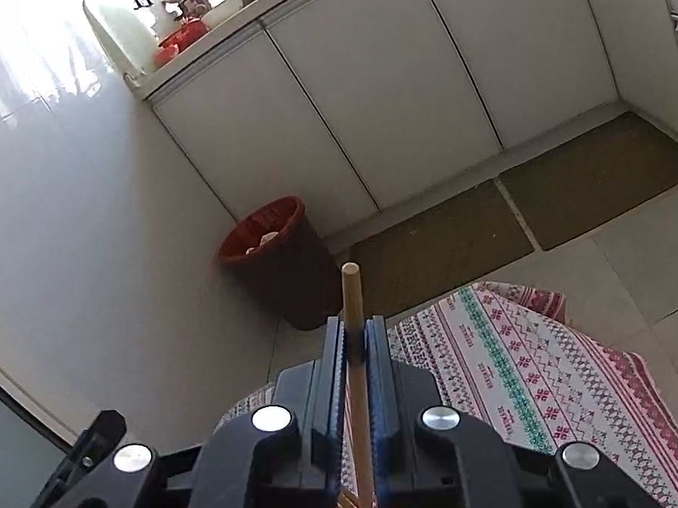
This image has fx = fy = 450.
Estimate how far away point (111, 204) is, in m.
0.839
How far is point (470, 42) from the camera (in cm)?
102.1
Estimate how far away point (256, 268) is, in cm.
103.6
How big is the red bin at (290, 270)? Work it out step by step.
Physical size ≈ 35.2 cm
Edges: (251, 214), (313, 328)
Size in pixels = √((313 − 251)² + (328 − 214)²) = 130 px
